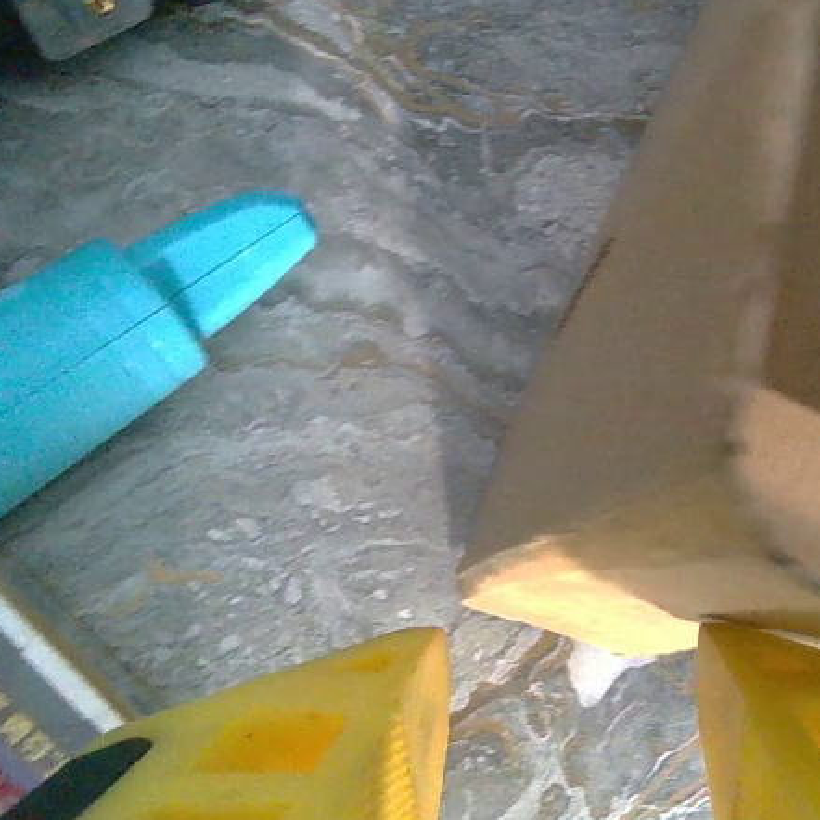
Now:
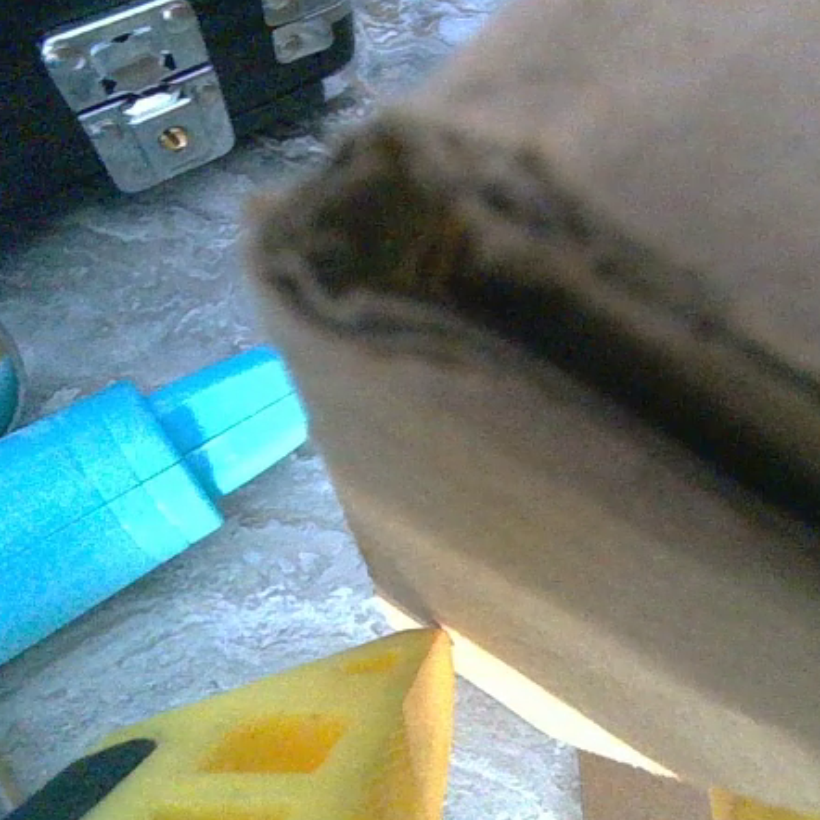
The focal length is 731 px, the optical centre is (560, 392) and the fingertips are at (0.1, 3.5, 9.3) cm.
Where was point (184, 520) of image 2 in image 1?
[176, 358]
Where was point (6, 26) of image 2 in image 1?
out of view
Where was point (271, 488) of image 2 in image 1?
[239, 337]
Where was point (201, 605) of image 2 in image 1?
[194, 441]
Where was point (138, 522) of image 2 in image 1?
[139, 359]
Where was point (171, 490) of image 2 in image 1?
[163, 331]
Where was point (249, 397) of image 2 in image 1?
[212, 252]
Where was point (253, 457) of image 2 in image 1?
[225, 304]
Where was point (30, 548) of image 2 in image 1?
[44, 388]
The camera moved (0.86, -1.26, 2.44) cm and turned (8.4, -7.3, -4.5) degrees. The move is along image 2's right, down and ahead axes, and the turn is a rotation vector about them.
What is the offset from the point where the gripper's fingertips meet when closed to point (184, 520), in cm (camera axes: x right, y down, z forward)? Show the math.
In image 1: (176, 358)
Lens distortion: small
With the camera's turn undone = (176, 358) rotated by (-8.4, 7.3, 4.5) degrees = (287, 439)
Disparity in x = 287 - 184 = 103 px
Pixels from centre = 287 - 560 = -273 px
Depth = (focal length × move right - pixels from centre × move ahead) / disparity = (731 × 0.86 - (-273) × 2.44) / 103 = (628.66 - (-666.12)) / 103 = 1294.78 / 103 = 12.6 cm
Right of the camera = (x - centre x) × depth / focal length = (184 - 560) × 12.6 / 731 = -6.5 cm
Down from the camera = (y - centre y) × depth / focal length = (520 - 392) × 12.6 / 731 = 2.2 cm
From the fingertips = (right, down, depth) - fingertips = (-6.5, 2.2, 12.6) - (0.1, 3.5, 9.3) = (-6.6, -1.3, 3.3) cm
Is that point where the fingertips would close? no
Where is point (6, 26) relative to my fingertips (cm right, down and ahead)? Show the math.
In image 1: out of view, so can't triangulate
Depth ≈ 11.7 cm
Right of the camera = (x - centre x) × depth / focal length = (6 - 560) × 11.7 / 731 = -8.9 cm
Down from the camera = (y - centre y) × depth / focal length = (26 - 392) × 11.7 / 731 = -5.9 cm
From the fingertips = (right, down, depth) - fingertips = (-8.9, -5.9, 11.7) - (0.1, 3.5, 9.3) = (-9.0, -9.4, 2.4) cm
Is that point where the fingertips would close? no
